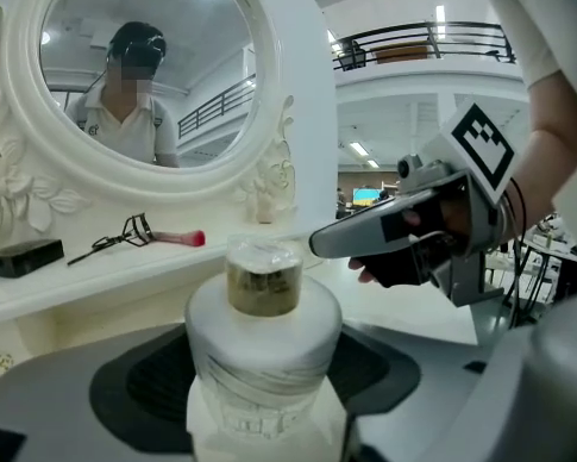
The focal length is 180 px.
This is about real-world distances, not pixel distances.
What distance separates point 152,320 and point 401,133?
14.155 ft

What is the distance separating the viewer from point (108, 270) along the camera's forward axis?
96mm

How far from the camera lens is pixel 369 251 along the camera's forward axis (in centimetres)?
13.5

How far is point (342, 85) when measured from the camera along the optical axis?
2156 mm

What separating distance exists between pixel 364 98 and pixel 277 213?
8.673 ft

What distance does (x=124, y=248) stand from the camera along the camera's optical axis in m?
0.14

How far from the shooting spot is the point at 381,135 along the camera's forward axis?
336.8cm

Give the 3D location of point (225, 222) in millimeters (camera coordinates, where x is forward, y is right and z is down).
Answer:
(316, -116, -17)

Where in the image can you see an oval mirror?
(149, 56)

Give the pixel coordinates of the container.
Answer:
[262, 319]

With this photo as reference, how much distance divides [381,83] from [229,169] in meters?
2.78

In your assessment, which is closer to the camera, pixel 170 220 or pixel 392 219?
pixel 392 219

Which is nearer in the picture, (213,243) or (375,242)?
(375,242)

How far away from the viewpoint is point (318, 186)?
2.155ft

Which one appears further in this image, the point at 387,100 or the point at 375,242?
the point at 387,100

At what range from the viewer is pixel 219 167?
0.28 metres

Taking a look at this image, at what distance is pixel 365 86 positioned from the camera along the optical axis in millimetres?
2013

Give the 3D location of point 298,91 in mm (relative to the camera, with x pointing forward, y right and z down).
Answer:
(467, 43, -421)

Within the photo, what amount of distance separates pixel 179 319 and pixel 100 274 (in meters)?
0.12
